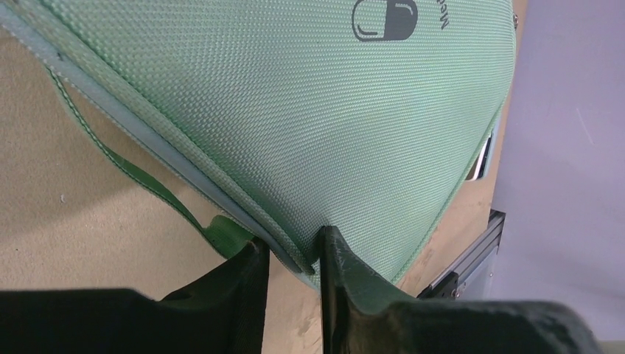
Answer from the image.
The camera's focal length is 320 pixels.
<question>How far does the spot at 152,35 lie from the point of view of this shot in inches? Reply in plain English.</question>
<answer>Looking through the camera, the spot at 152,35 is about 3.8 inches away.</answer>
<question>Would you say the spot at 93,276 sits under 3.1 inches away from the camera? Return a boolean.</question>
<answer>False</answer>
<question>Compute the depth of the spot at 276,59 in camera coordinates. (in inches) Reply in plain English.</question>
<answer>The spot at 276,59 is at a depth of 4.6 inches.</answer>
